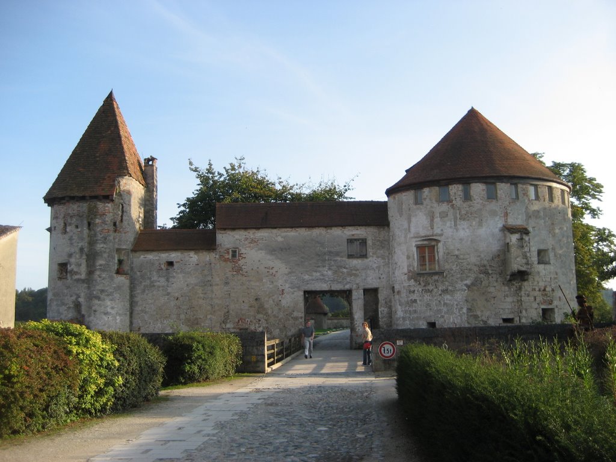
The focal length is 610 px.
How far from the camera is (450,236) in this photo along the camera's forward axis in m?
30.8

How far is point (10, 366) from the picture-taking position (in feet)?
30.2

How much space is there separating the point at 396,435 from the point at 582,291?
30798mm

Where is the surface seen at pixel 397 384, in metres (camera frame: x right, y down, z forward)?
(1.89, 3.25, 12.95)

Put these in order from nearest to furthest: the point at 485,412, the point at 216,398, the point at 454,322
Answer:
the point at 485,412 < the point at 216,398 < the point at 454,322

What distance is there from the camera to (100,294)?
3250 centimetres

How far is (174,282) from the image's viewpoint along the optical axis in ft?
110

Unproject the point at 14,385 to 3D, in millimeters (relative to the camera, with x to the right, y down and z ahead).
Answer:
(-4428, 2334, 9234)

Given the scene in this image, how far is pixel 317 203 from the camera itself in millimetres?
35094

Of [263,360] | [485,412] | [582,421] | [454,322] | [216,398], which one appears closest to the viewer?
[582,421]

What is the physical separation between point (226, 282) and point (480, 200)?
14092mm

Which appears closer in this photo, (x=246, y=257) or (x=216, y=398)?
(x=216, y=398)

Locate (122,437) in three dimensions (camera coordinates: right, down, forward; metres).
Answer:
(-2.99, 3.31, 9.86)

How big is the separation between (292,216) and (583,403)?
95.6ft

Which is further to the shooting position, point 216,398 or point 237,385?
point 237,385

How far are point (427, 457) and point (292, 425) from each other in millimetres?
3382

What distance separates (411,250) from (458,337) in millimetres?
11623

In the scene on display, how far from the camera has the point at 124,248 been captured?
33719 millimetres

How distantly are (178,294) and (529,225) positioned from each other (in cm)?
1876

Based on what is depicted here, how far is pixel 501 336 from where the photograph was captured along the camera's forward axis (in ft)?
68.0

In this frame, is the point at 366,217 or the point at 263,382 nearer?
the point at 263,382

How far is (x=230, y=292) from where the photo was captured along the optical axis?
33.5 metres

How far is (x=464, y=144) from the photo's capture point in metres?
32.5
